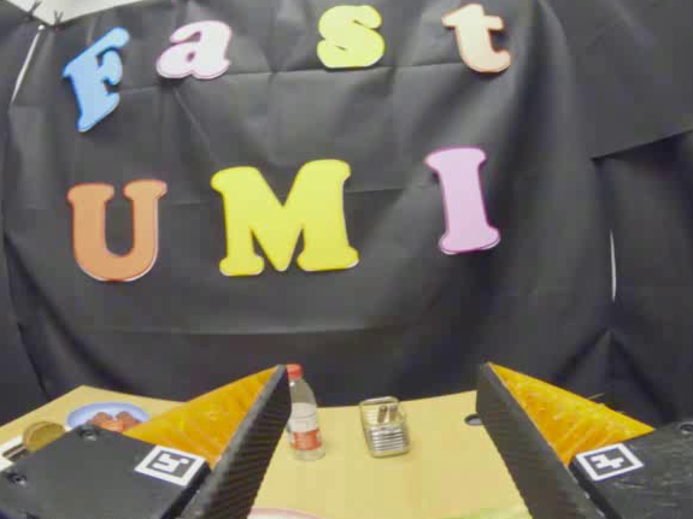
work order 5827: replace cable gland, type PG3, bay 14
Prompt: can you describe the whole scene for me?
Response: a gripper with two orange-lined fingers reaches over a light wooden-looking table with a red-capped bottle, a small shiny metal object and a blue dish holding some reddish-brown items. behind the table hangs a wrinkled black cloth with big colorful letters spelling "fast umi".

Prompt: camera to the point at (322, 282) distance pls
Response: It's roughly 98.9 cm from the lens.

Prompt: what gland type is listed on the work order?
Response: the gland type listed is PG3.

Prompt: the depth at the small shiny toaster at (383, 426)?
Response: It's 63.0 cm away.

Prompt: What depth does the camera see the point at (447, 422) at?
Response: It's roughly 72.9 cm from the lens.

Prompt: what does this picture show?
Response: it shows a gripper's view of a table with a few objects on it, in front of a black cloth decorated with colorful letters.

Prompt: Work out which of the point at (547, 74) and the point at (674, 139) is closer to the camera.
Response: The point at (674, 139) is nearer.

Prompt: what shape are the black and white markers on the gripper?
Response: they're square

